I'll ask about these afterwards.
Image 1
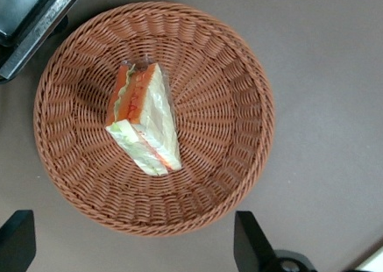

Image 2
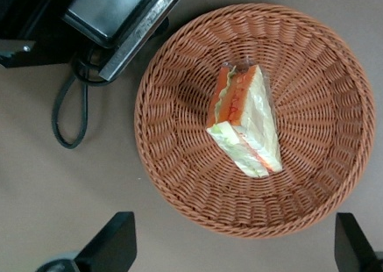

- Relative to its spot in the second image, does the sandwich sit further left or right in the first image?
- left
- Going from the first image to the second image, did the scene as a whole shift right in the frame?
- yes
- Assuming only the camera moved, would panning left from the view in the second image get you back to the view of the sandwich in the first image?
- no
